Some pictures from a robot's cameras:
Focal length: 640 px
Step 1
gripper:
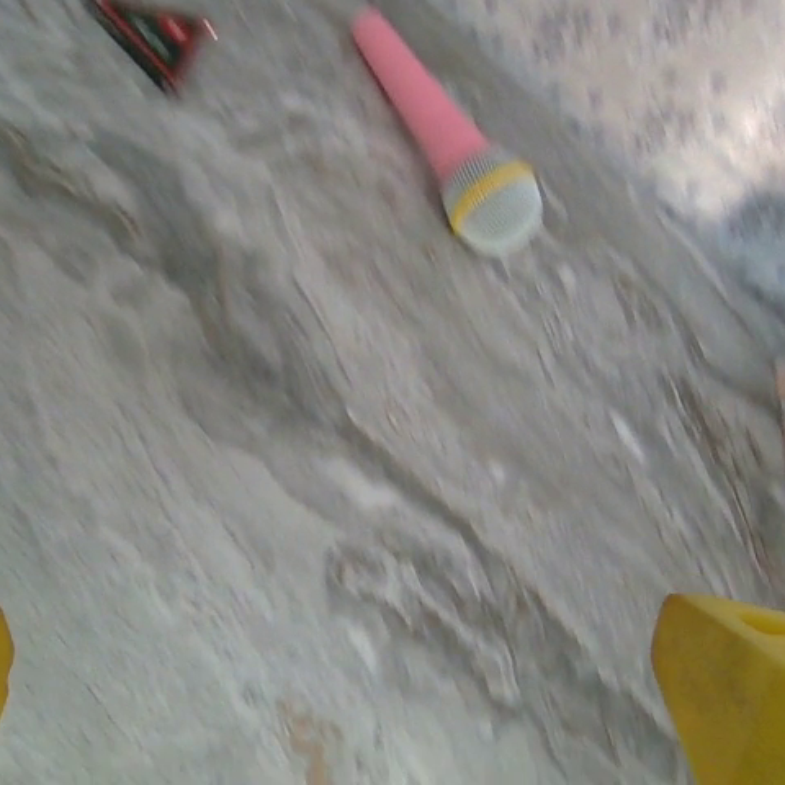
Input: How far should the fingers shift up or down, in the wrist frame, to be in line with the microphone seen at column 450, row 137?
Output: up by 1.6 in
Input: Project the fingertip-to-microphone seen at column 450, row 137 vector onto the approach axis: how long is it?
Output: ~12.6 in
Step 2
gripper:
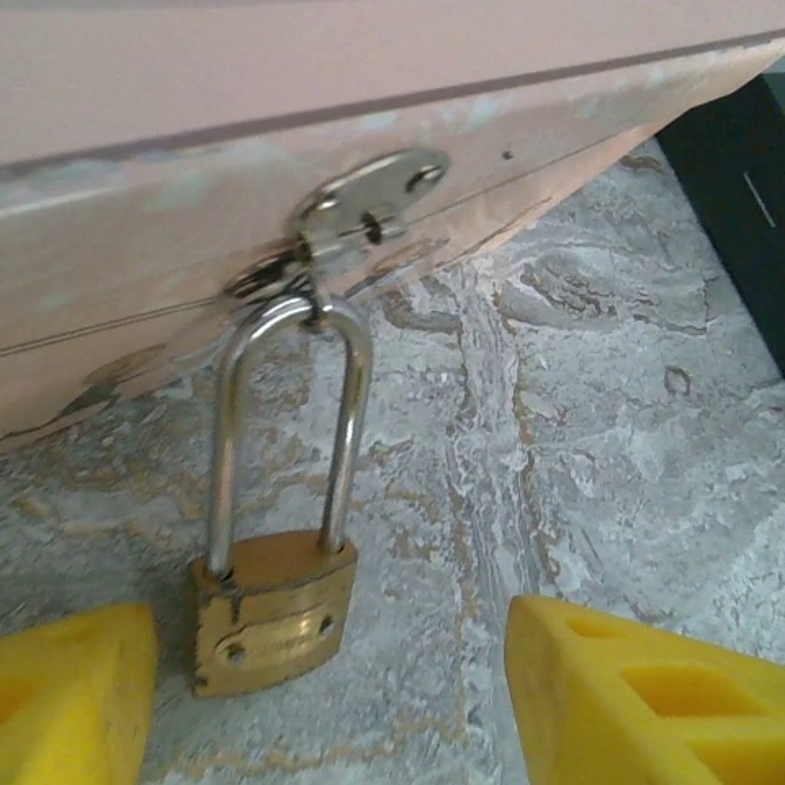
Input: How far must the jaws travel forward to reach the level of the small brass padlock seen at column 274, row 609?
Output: ~0.6 in
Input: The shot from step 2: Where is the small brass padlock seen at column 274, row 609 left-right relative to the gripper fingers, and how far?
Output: left by 0.3 in
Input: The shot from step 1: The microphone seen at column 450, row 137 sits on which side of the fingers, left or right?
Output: right
